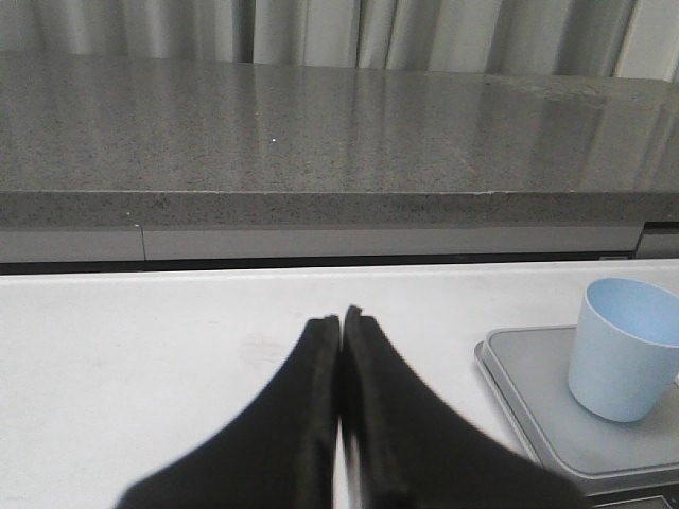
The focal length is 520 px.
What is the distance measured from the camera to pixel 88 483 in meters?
0.35

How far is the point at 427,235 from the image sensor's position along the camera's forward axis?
605mm

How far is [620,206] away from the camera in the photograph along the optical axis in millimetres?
607

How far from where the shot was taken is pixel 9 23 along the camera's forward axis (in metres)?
1.00

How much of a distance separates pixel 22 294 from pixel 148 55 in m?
0.70

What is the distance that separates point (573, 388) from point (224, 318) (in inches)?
12.16

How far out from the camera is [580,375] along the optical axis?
1.240ft

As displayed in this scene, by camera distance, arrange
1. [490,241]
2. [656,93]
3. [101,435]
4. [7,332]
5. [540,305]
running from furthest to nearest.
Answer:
[656,93] → [490,241] → [540,305] → [7,332] → [101,435]

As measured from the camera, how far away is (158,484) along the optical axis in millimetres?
61

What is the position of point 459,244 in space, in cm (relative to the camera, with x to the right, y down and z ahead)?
(14.2, 1.6, 61.8)

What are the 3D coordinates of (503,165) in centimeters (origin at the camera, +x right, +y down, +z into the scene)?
(20.2, -8.1, 64.7)

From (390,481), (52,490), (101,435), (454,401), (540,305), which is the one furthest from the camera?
(540,305)

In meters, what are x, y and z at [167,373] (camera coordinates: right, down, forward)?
(-0.144, 0.119, 0.436)

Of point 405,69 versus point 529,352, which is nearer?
point 529,352

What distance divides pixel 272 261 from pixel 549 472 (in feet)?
1.76

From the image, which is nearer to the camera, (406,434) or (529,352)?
(406,434)

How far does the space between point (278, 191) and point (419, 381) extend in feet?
1.50

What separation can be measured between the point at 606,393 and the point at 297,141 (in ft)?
1.50

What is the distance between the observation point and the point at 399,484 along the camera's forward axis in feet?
0.20

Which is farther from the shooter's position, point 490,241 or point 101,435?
point 490,241

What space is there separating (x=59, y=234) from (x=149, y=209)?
99mm

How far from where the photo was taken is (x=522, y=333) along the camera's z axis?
45.5 cm

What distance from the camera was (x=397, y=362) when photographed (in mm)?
97
